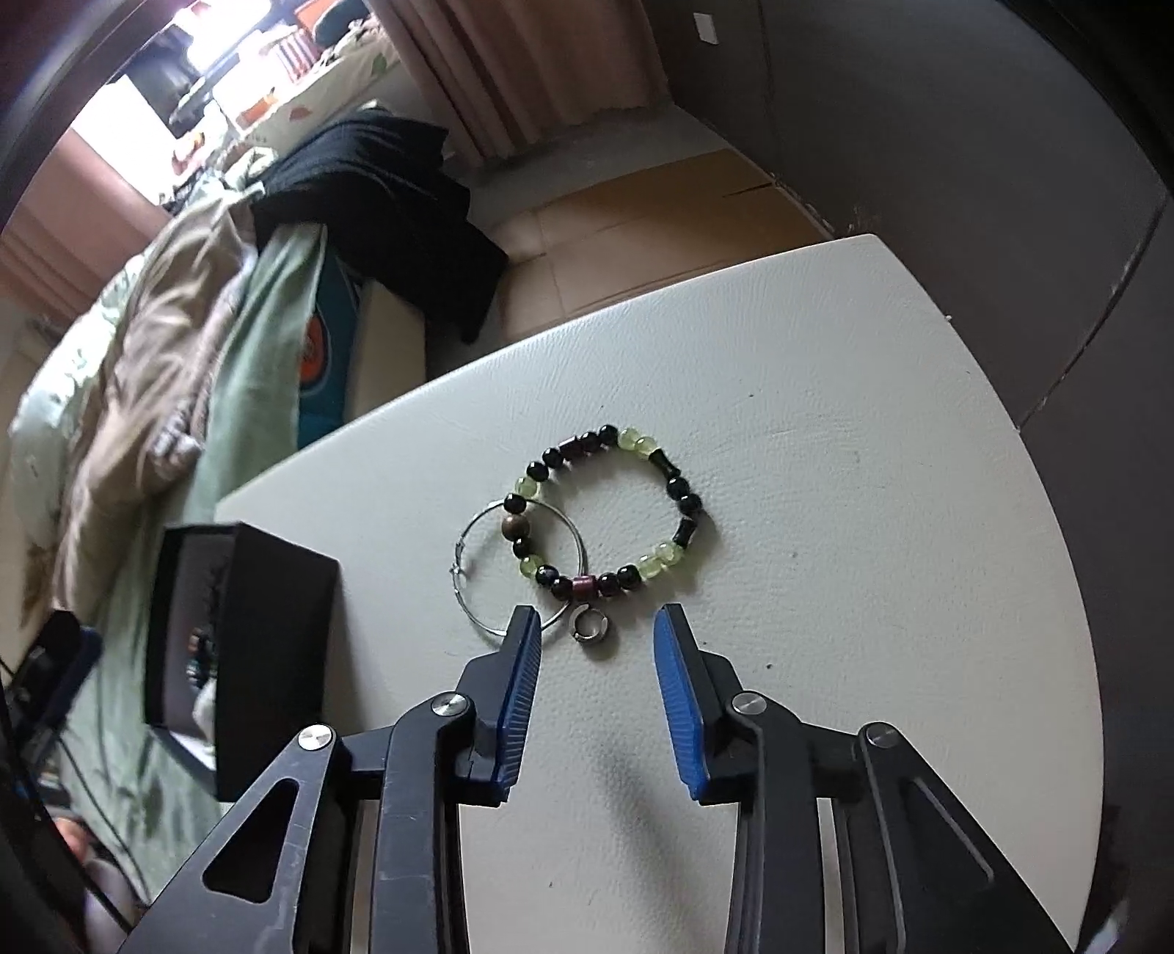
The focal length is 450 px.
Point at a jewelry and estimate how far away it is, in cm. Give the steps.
Location: (580, 588)
Opposite edges: (519, 563), (676, 467)
Apparent size = √((676 − 519)² + (563 − 467)²) = 184 px
Physical size ≈ 6.2 cm
Depth = focal length × physical size / apparent size = 450 × 6.2 / 184 = 15.2 cm
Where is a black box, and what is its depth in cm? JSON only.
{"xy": [275, 588], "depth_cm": 15.0}
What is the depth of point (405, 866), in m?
0.04
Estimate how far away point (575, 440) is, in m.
0.16
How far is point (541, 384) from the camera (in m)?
0.18
